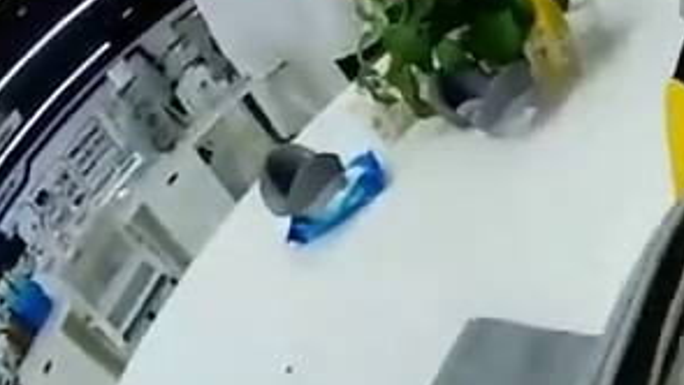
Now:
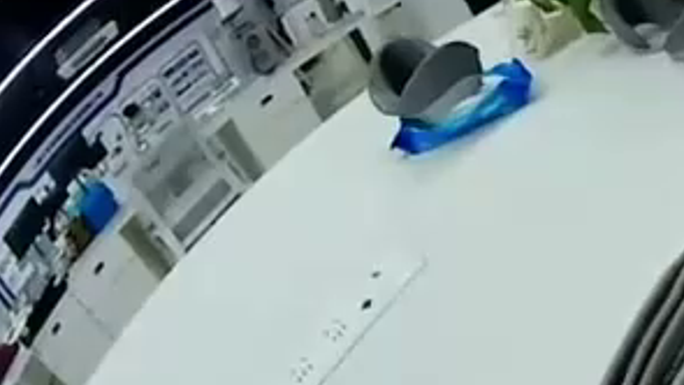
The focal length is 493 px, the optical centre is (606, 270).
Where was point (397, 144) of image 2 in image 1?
[291, 238]
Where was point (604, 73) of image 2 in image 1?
[440, 151]
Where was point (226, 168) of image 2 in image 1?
[146, 250]
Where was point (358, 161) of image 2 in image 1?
[263, 254]
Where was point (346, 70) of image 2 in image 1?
[241, 128]
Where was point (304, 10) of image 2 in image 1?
[195, 79]
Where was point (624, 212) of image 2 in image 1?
[443, 279]
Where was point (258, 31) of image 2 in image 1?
[156, 109]
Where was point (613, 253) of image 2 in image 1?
[435, 312]
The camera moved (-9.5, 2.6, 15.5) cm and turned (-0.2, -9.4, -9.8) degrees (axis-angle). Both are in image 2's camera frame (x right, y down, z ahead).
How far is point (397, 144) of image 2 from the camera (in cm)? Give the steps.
In image 1: (291, 238)
Lens distortion: too large to triangulate
Depth by eye ≈ 51.4 cm
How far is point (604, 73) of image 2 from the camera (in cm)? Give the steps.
In image 1: (440, 151)
Lens distortion: too large to triangulate
Depth by eye ≈ 52.7 cm
